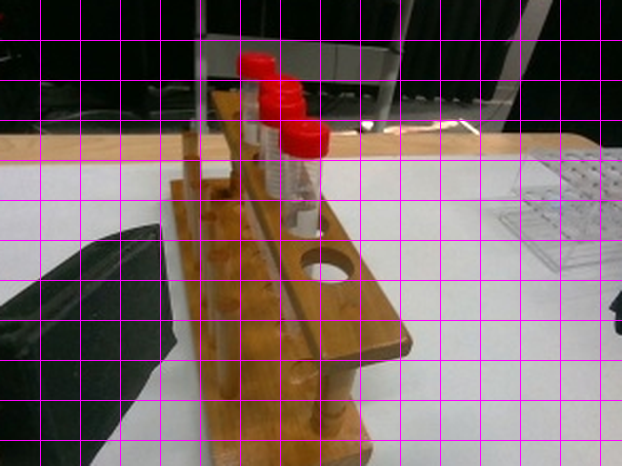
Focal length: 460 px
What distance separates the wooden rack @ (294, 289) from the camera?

17.8 centimetres

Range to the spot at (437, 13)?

221.0 centimetres

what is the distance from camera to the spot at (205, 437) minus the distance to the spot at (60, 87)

-177.0 centimetres

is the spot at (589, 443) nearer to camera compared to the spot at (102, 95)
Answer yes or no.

yes

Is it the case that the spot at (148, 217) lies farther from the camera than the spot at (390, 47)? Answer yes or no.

no

